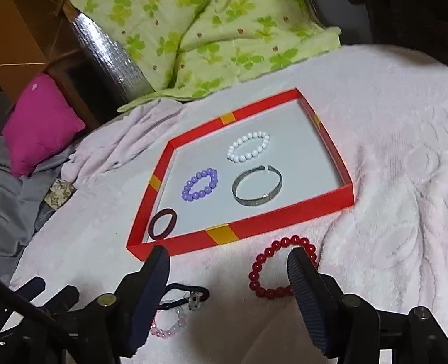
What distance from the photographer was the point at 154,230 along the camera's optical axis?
33.5 cm

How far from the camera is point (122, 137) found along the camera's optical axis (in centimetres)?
70.0

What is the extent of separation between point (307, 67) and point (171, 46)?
0.559m

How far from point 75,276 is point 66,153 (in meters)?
0.623

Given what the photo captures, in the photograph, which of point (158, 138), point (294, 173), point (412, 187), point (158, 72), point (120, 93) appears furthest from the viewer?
point (120, 93)

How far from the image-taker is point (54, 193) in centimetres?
72.1

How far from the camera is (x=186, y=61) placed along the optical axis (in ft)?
2.968

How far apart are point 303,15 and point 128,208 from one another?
2.836 ft

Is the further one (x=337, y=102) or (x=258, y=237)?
(x=337, y=102)

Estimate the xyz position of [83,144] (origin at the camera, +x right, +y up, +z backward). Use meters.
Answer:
(-0.506, 0.136, -0.815)

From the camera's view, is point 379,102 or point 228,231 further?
point 379,102

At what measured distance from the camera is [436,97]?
278mm

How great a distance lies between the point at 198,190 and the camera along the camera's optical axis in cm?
35.7

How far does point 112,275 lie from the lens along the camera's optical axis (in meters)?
0.322

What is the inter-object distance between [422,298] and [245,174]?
253 millimetres

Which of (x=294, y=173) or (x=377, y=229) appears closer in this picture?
(x=377, y=229)

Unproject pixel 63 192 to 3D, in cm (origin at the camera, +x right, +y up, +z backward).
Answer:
(-53.4, -3.6, -72.7)

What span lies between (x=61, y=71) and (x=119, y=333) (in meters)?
1.192

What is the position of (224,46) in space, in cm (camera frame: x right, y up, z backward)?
(0.3, 48.3, -81.7)

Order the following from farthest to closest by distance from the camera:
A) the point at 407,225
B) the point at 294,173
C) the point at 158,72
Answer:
the point at 158,72, the point at 294,173, the point at 407,225

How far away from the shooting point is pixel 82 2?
788 millimetres

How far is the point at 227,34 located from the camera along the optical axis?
795 millimetres

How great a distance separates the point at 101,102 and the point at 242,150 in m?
0.997
